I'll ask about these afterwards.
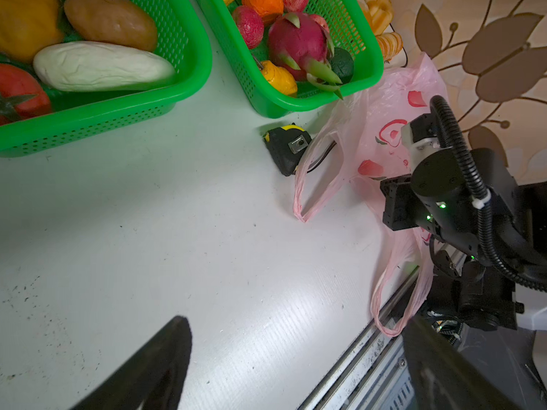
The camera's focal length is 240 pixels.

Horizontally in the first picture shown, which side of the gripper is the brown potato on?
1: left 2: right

1

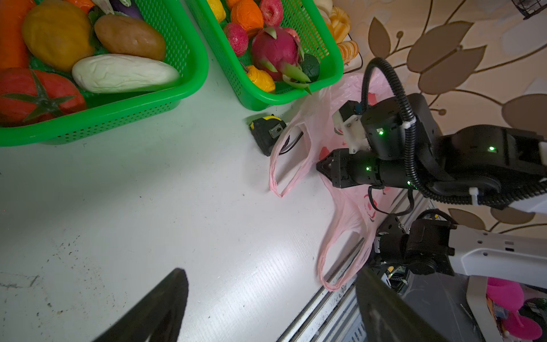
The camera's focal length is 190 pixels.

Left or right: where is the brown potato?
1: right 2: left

2

